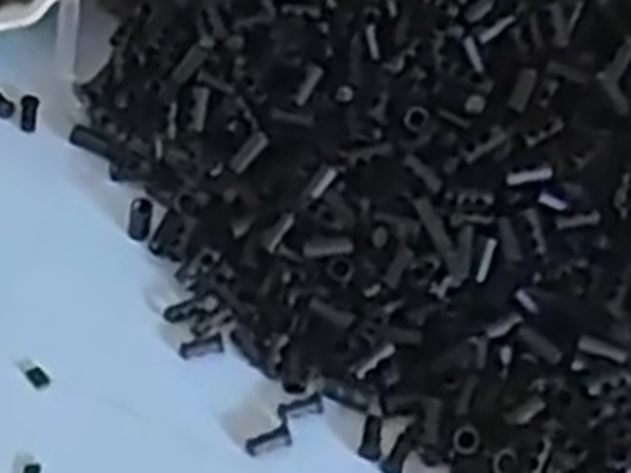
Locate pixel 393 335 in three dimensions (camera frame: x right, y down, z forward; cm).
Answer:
(2.8, 3.6, 46.0)

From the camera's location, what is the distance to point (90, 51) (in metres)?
0.519

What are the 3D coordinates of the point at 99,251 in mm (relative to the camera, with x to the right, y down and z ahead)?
(-85, 6, 485)

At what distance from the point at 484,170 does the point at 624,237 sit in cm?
5.7

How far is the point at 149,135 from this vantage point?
0.506 metres

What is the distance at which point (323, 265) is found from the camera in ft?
1.537

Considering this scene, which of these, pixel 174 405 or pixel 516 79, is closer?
pixel 174 405

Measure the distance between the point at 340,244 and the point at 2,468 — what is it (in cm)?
14.8

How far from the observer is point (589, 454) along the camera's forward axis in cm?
44.6

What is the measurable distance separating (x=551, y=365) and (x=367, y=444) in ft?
0.248

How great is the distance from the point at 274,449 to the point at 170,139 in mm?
138

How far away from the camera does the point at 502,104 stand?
0.493 metres

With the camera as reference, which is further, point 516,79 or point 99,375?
point 516,79

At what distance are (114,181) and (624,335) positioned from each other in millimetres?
207

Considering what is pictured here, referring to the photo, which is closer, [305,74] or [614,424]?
[614,424]

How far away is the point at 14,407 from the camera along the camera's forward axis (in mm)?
436

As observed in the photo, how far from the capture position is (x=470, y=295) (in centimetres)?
48.2

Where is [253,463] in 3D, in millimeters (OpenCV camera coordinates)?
(-22, 80, 441)

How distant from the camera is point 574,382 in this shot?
0.466m

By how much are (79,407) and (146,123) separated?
0.416ft

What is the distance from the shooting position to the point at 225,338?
46.5 centimetres
